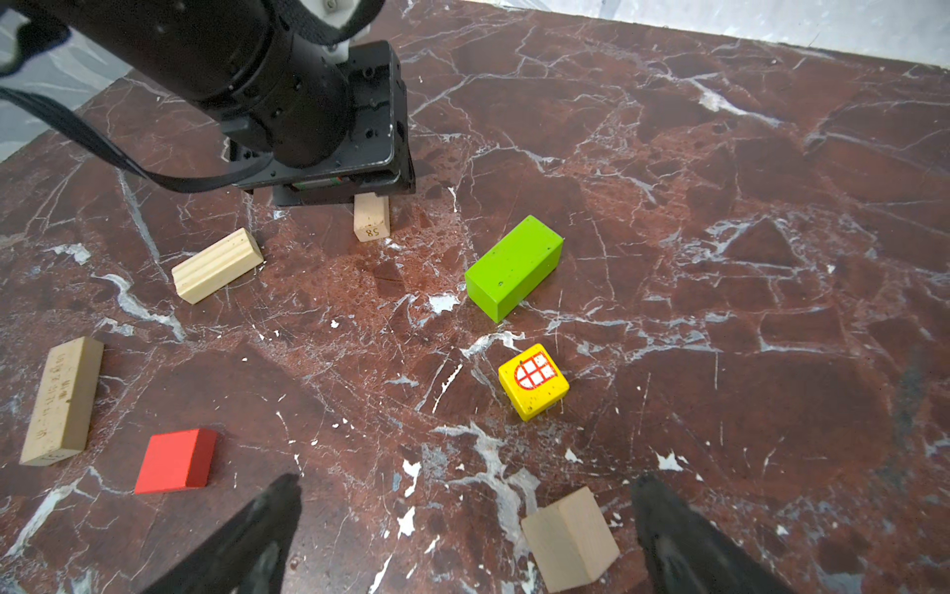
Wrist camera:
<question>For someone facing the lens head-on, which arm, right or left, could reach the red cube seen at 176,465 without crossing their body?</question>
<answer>Right</answer>
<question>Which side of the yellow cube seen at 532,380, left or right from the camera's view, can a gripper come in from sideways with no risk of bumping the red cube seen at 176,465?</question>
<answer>Right</answer>
